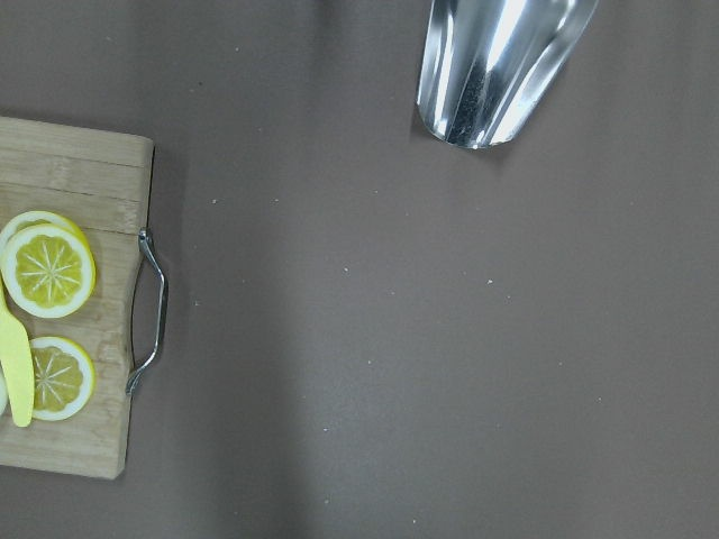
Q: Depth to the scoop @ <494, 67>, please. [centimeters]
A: That's 33.3 cm.
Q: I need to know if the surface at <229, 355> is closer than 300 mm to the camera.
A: No.
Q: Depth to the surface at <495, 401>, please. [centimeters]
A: I'd say 38.2 cm.
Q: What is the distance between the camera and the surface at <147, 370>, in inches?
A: Maybe 14.7 in.
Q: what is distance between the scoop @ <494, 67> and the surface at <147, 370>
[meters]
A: I'd say 0.316 m.
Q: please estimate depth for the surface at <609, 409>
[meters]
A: About 0.385 m.
